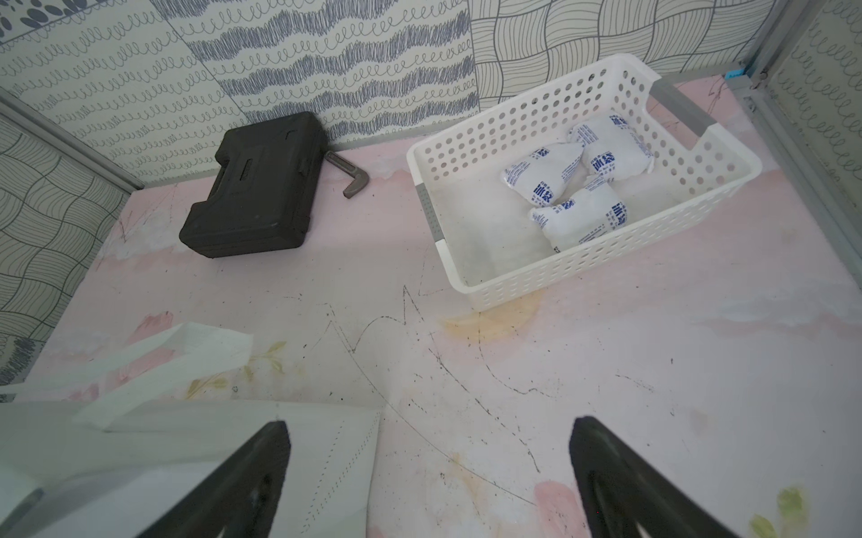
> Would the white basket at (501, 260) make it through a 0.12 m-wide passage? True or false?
False.
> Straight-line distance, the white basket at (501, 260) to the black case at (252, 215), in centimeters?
35.6 cm.
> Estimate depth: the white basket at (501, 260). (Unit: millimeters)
379 mm.
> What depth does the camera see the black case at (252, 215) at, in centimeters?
43.8 cm.
